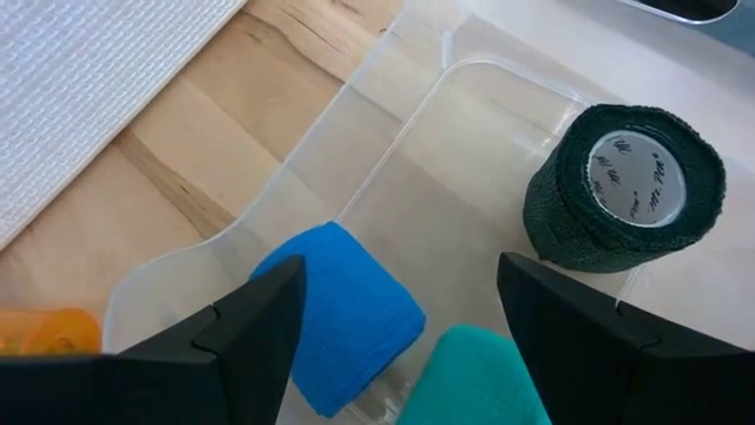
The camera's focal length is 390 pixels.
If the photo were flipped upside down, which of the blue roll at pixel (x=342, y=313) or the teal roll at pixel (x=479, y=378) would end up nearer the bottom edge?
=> The blue roll
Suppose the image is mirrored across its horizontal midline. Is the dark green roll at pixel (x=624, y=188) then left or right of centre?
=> Right
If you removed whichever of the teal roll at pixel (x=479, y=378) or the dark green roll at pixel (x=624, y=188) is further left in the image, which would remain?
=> The dark green roll
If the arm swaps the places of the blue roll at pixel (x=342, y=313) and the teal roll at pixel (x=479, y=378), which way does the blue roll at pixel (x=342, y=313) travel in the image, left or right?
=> Right
